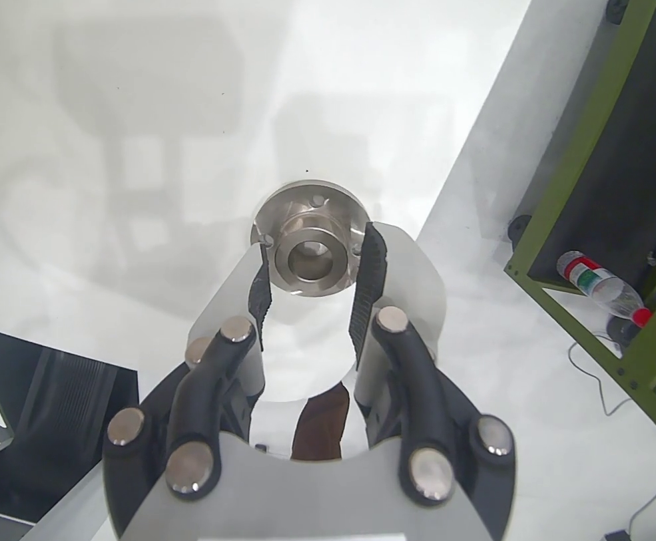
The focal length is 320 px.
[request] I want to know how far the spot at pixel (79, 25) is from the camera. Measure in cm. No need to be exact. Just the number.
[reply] 11
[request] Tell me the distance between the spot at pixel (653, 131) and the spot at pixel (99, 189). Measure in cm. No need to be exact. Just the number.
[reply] 88
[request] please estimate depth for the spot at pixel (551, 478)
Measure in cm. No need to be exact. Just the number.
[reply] 131
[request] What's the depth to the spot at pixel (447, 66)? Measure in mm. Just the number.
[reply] 114
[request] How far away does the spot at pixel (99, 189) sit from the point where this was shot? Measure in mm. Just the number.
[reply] 138
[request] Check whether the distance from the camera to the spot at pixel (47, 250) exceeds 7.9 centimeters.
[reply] Yep.
